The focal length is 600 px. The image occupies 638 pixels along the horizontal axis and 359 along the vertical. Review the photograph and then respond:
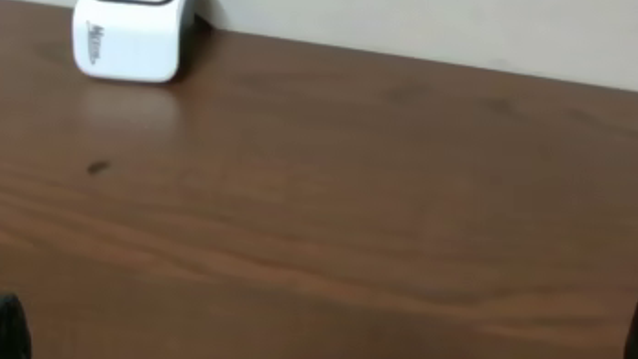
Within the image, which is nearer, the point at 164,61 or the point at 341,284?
the point at 341,284

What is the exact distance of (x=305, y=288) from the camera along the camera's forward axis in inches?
13.06

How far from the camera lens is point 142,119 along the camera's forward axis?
17.95 inches

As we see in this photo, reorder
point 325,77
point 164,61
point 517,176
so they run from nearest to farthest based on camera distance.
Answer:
point 517,176 < point 164,61 < point 325,77

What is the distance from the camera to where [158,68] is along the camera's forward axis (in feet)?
1.612

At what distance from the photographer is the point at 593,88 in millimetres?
582

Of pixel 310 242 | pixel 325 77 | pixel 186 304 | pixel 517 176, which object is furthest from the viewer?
pixel 325 77

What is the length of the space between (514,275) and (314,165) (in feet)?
0.504

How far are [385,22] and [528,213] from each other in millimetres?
264

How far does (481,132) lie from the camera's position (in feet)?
1.613

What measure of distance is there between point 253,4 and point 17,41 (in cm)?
22.7

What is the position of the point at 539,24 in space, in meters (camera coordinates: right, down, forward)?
(0.213, -0.149, 0.561)

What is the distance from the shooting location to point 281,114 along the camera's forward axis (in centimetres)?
48.2

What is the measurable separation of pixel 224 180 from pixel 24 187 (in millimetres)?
125

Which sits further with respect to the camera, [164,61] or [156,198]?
[164,61]

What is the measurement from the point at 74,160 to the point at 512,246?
0.966ft

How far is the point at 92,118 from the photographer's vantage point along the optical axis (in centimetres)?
45.1

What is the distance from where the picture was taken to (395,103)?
516 millimetres

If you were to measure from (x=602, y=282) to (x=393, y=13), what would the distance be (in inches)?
12.94

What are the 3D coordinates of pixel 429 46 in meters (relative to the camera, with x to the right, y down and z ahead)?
(0.112, -0.134, 0.592)

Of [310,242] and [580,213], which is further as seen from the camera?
[580,213]

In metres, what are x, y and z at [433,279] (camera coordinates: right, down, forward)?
(0.066, 0.057, 0.347)

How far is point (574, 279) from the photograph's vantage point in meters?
0.359
